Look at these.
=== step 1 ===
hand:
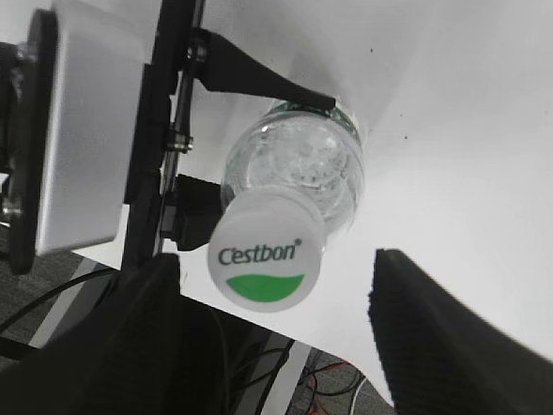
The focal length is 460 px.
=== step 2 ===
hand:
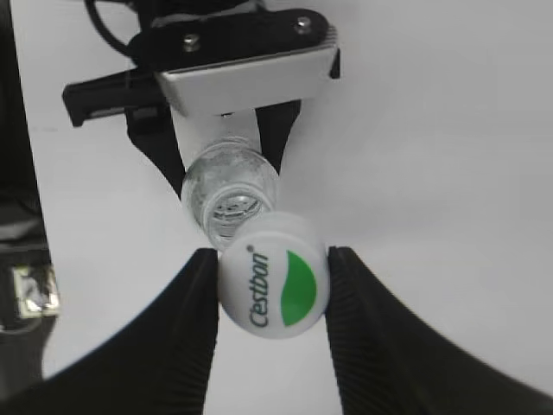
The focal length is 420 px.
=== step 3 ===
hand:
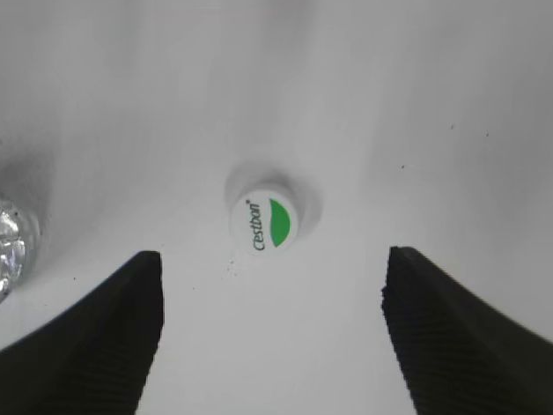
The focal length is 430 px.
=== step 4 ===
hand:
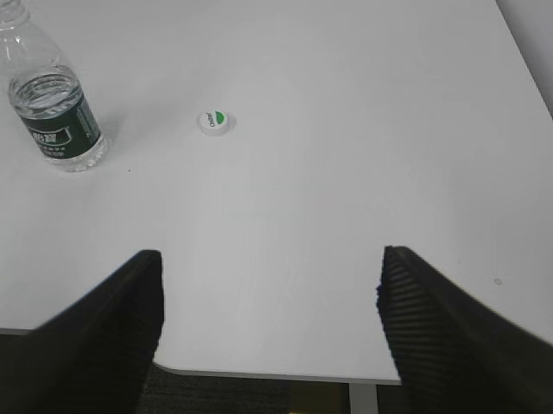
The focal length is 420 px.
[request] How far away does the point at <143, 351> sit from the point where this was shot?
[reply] Looks like 104 mm.
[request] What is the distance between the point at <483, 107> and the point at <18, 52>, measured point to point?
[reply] Around 476 mm, point to point.
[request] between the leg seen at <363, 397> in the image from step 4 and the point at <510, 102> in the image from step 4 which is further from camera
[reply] Farther: the point at <510, 102> in the image from step 4
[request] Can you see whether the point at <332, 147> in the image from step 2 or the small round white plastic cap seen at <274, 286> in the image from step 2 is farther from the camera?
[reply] The farther one is the point at <332, 147> in the image from step 2.
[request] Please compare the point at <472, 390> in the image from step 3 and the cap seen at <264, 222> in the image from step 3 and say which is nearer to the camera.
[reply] The point at <472, 390> in the image from step 3 sits closer.
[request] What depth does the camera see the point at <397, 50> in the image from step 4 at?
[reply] Its depth is about 562 mm.
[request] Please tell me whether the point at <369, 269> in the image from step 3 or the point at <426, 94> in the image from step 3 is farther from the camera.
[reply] It would be the point at <369, 269> in the image from step 3.
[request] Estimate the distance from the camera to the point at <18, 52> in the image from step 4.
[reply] 322 mm, roughly.
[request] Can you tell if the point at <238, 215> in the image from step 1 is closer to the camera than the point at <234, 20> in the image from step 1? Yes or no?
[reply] Yes
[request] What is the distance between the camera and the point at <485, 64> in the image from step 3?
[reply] The depth is 165 mm.
